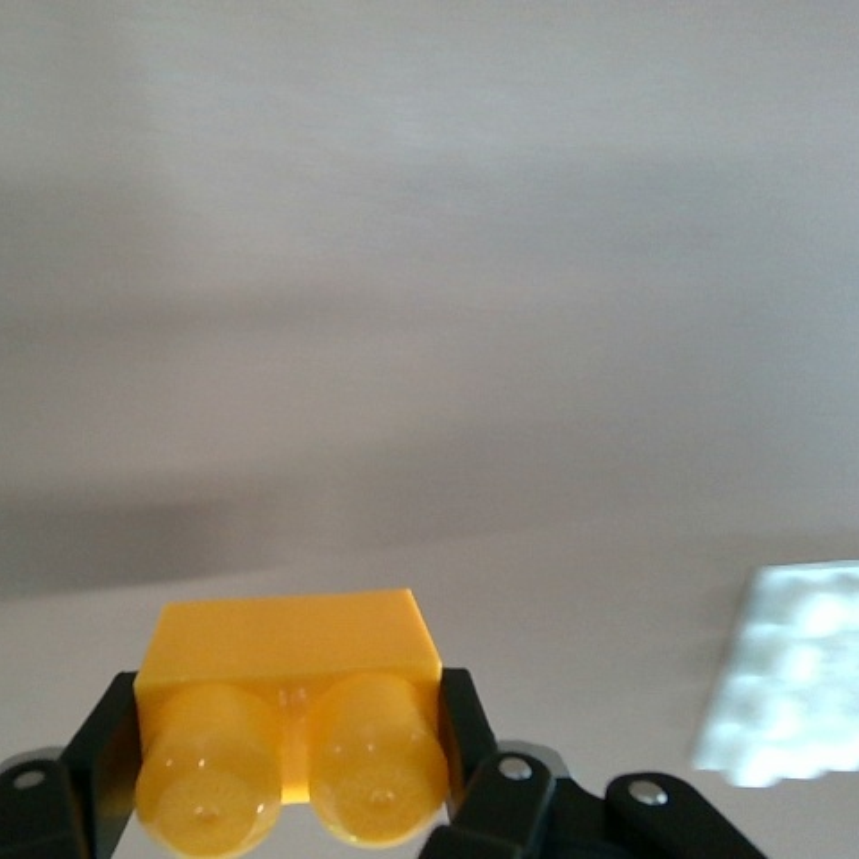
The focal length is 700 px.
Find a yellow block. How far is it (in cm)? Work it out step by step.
Pixel: (280, 698)
Endpoints: (141, 733), (436, 714)
Apparent size = √((436 − 141)² + (733 − 714)²) = 296 px
Real size ≈ 5.9 cm
Depth = focal length × real size ÷ apparent size = 700 × 5.9 ÷ 296 = 14.0 cm
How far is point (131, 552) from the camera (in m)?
0.253
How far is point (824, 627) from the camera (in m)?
0.364
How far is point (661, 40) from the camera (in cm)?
23.6
